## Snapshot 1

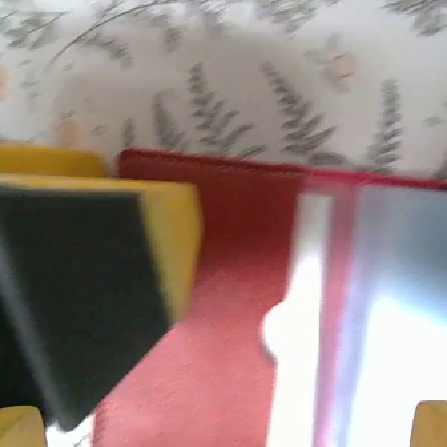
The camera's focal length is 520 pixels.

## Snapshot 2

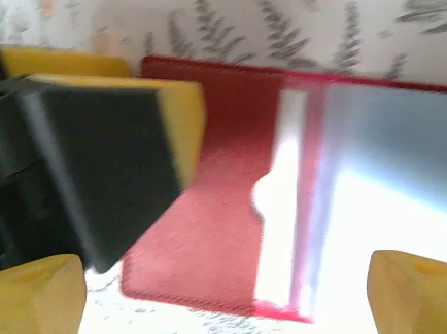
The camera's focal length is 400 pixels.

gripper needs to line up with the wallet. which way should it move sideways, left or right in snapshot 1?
Right.
